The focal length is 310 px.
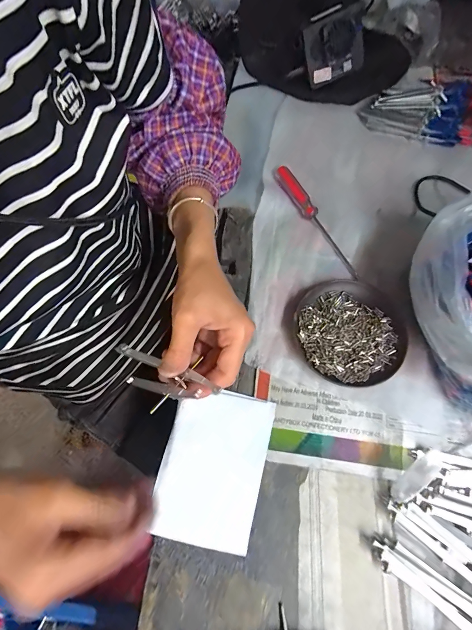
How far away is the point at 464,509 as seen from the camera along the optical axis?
0.279 meters

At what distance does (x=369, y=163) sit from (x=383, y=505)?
0.435 meters

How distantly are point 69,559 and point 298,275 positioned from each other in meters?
0.324

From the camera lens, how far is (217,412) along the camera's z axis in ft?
1.046

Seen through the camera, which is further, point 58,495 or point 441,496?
point 441,496

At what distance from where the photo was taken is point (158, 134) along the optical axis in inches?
12.53

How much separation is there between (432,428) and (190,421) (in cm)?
24.1

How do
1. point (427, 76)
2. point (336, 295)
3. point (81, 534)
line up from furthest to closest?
point (427, 76), point (336, 295), point (81, 534)

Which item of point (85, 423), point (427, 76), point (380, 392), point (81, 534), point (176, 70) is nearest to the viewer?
point (81, 534)

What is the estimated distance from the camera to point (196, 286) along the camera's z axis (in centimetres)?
25.1

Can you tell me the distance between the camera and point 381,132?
0.472 metres

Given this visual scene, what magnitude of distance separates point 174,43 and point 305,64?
27.0cm

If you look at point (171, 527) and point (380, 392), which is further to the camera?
point (380, 392)

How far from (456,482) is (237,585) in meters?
0.215

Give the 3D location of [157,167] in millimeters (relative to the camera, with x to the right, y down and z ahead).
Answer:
(-81, -152, 324)

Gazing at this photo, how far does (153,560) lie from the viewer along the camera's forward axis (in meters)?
0.272

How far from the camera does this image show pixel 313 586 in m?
0.266

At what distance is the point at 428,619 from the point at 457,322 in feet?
0.801

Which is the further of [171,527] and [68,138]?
[171,527]

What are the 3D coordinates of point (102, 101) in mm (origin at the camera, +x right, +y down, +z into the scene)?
(-95, -152, 224)

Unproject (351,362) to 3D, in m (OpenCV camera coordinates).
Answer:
(0.120, 0.050, 0.328)

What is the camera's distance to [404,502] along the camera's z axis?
0.278m

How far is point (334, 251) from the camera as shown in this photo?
390 millimetres
